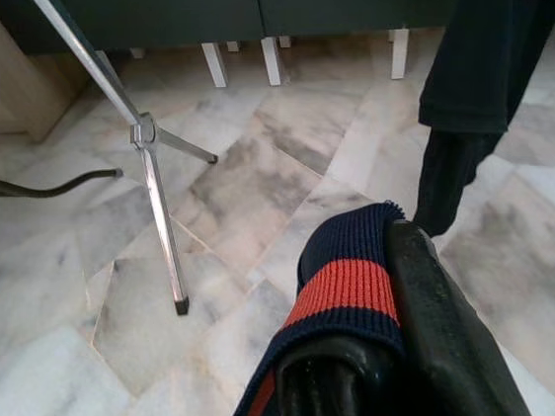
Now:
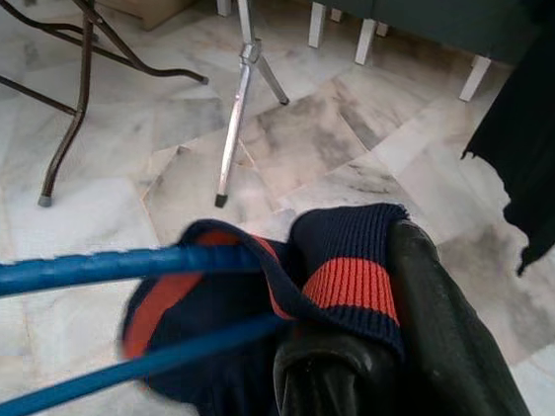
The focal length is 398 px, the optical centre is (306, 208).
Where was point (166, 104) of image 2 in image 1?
[85, 217]
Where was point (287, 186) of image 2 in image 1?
[251, 255]
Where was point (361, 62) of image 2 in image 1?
[278, 83]
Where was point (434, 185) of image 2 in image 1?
[407, 184]
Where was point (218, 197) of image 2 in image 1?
[177, 304]
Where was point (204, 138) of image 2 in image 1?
[140, 238]
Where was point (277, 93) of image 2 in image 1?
[200, 155]
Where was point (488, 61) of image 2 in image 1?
[406, 31]
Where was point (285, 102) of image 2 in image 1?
[214, 159]
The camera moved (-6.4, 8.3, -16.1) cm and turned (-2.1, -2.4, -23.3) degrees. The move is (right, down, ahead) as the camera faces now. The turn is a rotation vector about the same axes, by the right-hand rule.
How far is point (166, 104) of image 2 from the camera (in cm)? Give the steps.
Match in image 1: (85, 217)
Lens distortion: small
Without the rotation = (85, 217) rotated by (2.1, 2.4, 23.3) degrees = (122, 119)
Parallax in x = 122 − 166 = -44 px
Pixels from centre = 122 − 306 = -184 px
Depth = (focal length × move right − pixels from centre × move ahead) / parallax = (398 × (-6.4) − (-184) × (-16.1)) / (-44) = (-2547.2 − 2962.4) / (-44) = -5509.6 / (-44) = 125.2 cm
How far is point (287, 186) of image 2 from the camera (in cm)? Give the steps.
Match in image 1: (251, 255)
Lens distortion: small
Without the rotation = (251, 255) rotated by (2.1, 2.4, 23.3) degrees = (257, 218)
Parallax in y = 218 − 186 = 32 px
Pixels from centre = 218 − 208 = 10 px
Depth = (focal length × move down − pixels from centre × move ahead) / parallax = (398 × 8.3 − 10 × (-16.1)) / 32 = (3303.4 − (-161)) / 32 = 3464.4 / 32 = 108.3 cm
